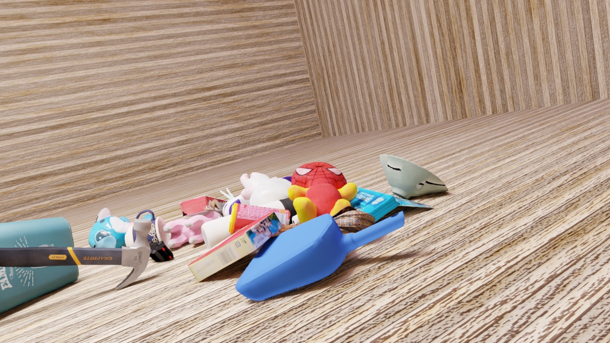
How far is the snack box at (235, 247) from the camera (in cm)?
91.8
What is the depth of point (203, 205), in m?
1.330
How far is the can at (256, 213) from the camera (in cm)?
101.9
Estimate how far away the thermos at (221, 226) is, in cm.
108.6
